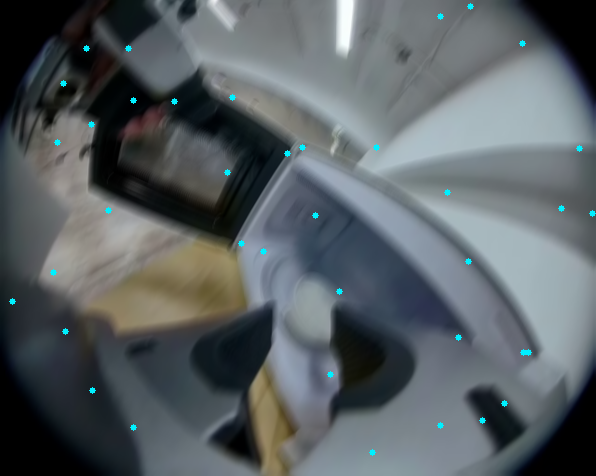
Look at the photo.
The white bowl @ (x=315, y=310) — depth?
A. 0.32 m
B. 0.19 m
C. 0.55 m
B
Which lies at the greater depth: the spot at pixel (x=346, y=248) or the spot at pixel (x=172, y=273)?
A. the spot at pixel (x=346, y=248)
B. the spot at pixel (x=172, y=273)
A
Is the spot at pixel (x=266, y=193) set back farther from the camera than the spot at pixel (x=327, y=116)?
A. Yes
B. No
B
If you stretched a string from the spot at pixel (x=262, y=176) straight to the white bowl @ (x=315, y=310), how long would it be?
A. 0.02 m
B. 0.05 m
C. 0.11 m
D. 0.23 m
D
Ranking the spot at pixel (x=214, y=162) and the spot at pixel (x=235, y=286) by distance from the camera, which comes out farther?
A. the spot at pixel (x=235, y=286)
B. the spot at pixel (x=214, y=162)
A
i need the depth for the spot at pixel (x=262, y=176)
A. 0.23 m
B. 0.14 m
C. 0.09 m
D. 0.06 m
A
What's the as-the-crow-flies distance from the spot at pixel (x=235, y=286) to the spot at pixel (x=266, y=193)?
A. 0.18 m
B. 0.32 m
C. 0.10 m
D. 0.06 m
A
